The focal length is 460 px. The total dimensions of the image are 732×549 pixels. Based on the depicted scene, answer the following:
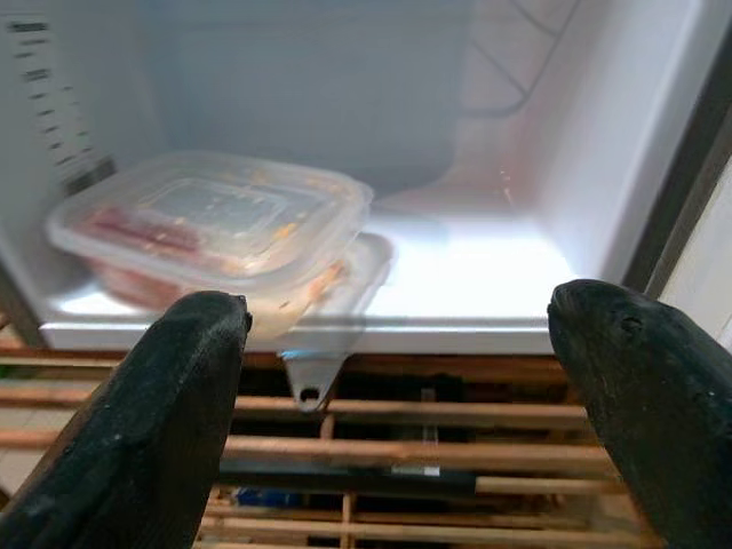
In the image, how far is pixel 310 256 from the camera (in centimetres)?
27.9

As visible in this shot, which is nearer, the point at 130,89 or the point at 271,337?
the point at 271,337

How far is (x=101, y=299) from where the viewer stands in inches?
11.25

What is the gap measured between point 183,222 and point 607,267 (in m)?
0.248

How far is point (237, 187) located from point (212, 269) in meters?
0.062

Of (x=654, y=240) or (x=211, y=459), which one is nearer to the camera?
(x=211, y=459)

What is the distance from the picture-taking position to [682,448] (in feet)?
0.210

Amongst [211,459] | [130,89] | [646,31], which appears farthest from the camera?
[130,89]

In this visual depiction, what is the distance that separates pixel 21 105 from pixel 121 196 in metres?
0.072

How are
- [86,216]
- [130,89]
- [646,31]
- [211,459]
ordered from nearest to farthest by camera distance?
[211,459] < [646,31] < [86,216] < [130,89]

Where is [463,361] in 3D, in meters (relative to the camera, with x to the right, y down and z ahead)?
(0.061, 0.059, 0.291)

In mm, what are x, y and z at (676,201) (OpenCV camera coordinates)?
(138, -30, 204)

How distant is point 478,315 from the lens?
0.891ft

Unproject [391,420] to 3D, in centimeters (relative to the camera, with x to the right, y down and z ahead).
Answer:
(1.4, 8.8, 26.9)

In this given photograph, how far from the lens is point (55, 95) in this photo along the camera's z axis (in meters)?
0.293

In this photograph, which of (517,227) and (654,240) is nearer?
(654,240)

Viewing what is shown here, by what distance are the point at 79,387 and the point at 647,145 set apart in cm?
35.1

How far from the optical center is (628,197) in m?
0.234

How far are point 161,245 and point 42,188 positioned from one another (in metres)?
0.085

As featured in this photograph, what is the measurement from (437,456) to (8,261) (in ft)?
0.888

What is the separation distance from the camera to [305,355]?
0.280 metres

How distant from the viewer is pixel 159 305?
0.914ft

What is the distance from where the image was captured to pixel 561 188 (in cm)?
32.0
